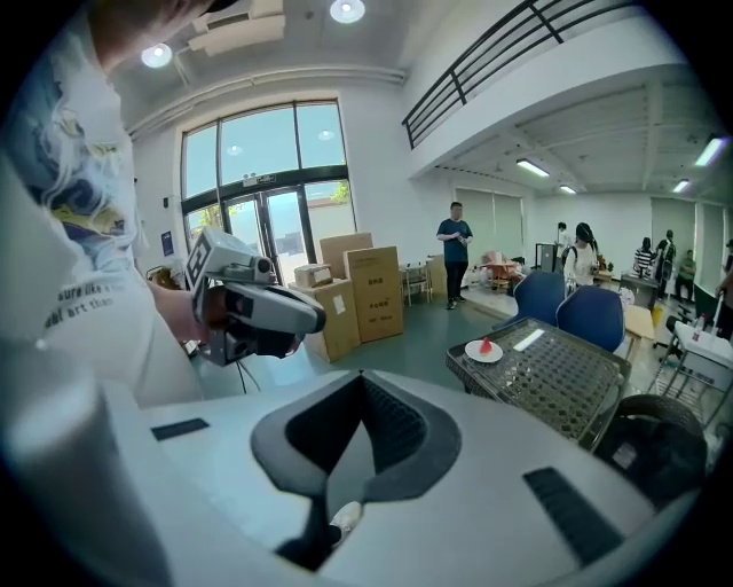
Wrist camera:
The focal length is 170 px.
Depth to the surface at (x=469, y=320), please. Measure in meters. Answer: The surface at (x=469, y=320) sits about 2.240 m away.
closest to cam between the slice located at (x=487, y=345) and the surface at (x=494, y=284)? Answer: The closer one is the slice located at (x=487, y=345).
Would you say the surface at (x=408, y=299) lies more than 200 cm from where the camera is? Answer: yep
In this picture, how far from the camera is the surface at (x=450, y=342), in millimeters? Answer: Somewhere near 1842 mm.
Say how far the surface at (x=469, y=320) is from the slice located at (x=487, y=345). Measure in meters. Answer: Approximately 1.912 m.
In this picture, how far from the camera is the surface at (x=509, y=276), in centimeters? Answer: I'd say 339.5 cm.
